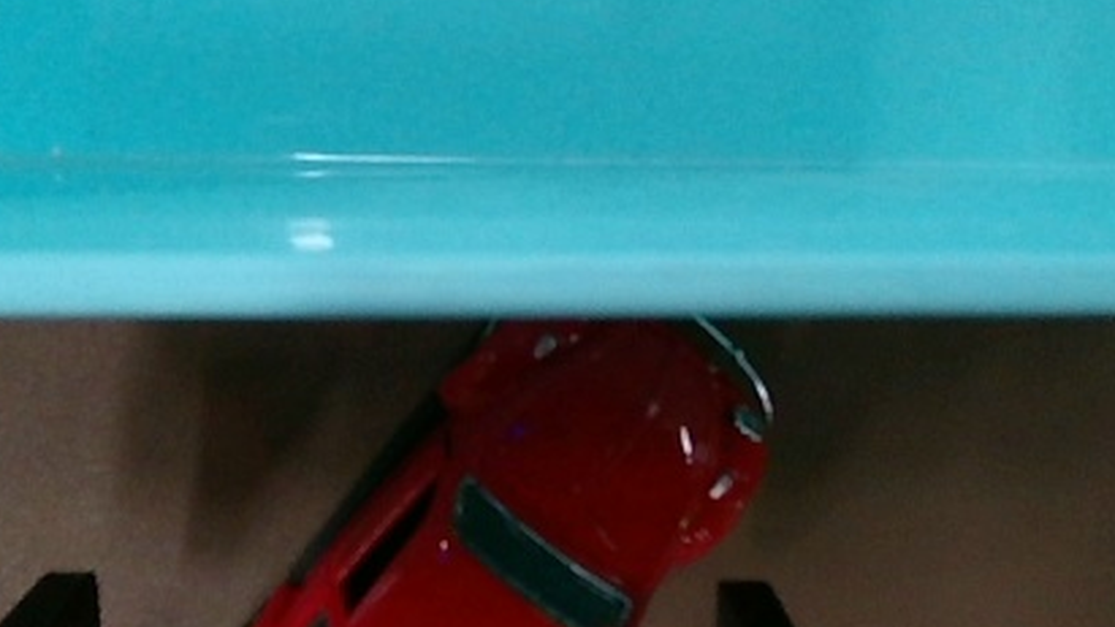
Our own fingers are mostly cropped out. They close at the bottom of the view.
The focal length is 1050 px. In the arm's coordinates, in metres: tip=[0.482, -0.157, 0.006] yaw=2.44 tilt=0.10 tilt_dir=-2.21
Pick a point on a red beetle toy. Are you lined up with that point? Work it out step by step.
Red beetle toy: at (495, 612)
Spot straight below the gripper: (417, 603)
Gap right in the image ≈ 0.012 m
Gap up in the image ≈ 0.005 m
Image right, in the arm's axes = (cos(yaw), sin(yaw)) = (cos(2.44), sin(2.44)) = (-0.764, 0.645)
Image up, in the arm's axes = (-sin(yaw), cos(yaw)) = (-0.645, -0.764)
Move = gap right × image right + gap up × image up = 0.012 × (-0.764, 0.645) + 0.005 × (-0.645, -0.764) = (-0.012, 0.004) m
Target = tip + move = (0.482, -0.157) + (-0.012, 0.004) = (0.470, -0.153) m
Length of the move = √((-0.012)² + 0.004²) = 0.013 m
Lined up (within 0.02 m)? 0.013 < 0.02, so yes
